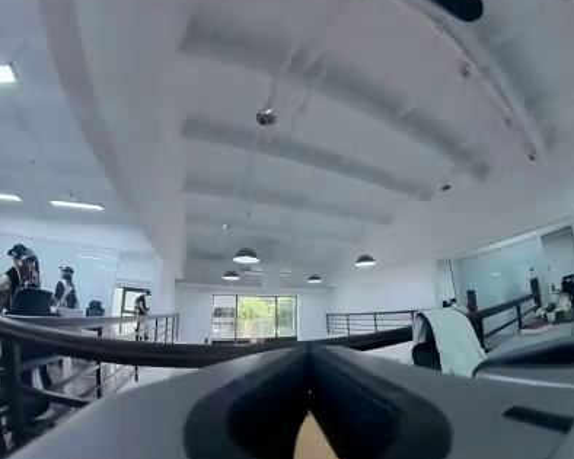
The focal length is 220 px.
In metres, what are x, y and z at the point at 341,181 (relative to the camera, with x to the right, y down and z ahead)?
(1.102, -0.987, 4.332)

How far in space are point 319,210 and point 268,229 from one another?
156.8 centimetres

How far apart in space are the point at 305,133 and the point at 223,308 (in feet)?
15.929

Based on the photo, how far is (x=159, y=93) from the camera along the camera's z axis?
6.236ft

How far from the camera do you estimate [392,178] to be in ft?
13.834

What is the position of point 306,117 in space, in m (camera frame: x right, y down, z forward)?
(0.264, -1.610, 2.953)

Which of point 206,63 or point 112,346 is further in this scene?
point 206,63

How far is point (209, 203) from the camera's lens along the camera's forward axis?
4973 millimetres

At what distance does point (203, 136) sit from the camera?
3.163 meters

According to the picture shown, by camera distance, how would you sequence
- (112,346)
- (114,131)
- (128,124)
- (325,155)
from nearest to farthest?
1. (112,346)
2. (114,131)
3. (128,124)
4. (325,155)

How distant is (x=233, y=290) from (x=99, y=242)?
3546mm

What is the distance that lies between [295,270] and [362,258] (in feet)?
7.050

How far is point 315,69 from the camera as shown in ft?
7.163

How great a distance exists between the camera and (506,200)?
2.985 m

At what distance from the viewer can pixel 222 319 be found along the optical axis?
18.590ft

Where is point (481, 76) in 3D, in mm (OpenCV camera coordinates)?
(1997, -1650, 1544)

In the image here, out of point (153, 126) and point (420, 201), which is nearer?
point (153, 126)

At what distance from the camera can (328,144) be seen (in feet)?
11.448

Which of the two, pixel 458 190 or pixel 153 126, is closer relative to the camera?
pixel 153 126

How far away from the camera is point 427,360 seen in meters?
0.750

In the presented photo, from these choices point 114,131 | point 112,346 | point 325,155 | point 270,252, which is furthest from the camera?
point 270,252

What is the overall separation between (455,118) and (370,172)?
1816 mm

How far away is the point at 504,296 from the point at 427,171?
303.7 cm
